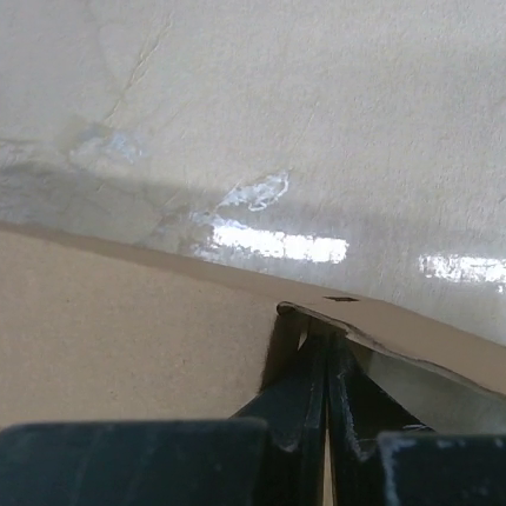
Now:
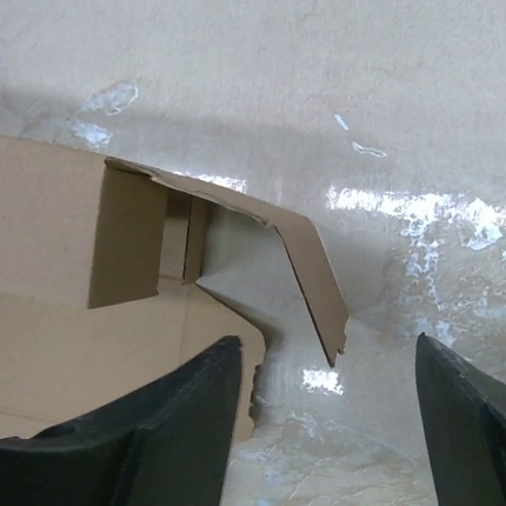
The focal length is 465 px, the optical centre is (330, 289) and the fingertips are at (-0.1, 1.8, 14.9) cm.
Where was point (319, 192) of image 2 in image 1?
out of view
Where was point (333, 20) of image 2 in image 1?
out of view
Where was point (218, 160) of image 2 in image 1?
[379, 268]
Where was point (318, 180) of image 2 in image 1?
out of view
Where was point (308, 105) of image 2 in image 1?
[502, 208]
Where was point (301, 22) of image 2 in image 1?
[497, 107]
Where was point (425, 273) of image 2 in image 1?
out of view
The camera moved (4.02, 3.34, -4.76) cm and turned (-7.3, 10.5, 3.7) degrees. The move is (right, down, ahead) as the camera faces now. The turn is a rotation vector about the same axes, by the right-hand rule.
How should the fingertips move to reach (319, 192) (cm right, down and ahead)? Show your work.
In image 1: out of view, so can't triangulate
Estimated depth ≈ 22.9 cm
Right of the camera = (x − centre x) × depth / focal length = (319 − 330) × 22.9 / 465 = -0.5 cm
Down from the camera = (y − centre y) × depth / focal length = (192 − 289) × 22.9 / 465 = -4.8 cm
From the fingertips = (right, down, depth) − fingertips = (-0.5, -4.8, 22.9) − (-0.1, 1.8, 14.9) = (-0.4, -6.6, 8.0) cm
Would the fingertips close on that exact spot? no
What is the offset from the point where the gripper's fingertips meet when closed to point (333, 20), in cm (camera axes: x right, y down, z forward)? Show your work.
In image 1: out of view, so can't triangulate
Estimated depth ≈ 22.1 cm
Right of the camera ≈ 0.1 cm
Down from the camera ≈ -13.0 cm
From the fingertips = (right, down, depth) − fingertips = (0.1, -13.0, 22.1) − (-0.1, 1.8, 14.9) = (0.2, -14.8, 7.2) cm
Would the fingertips close on that exact spot? no
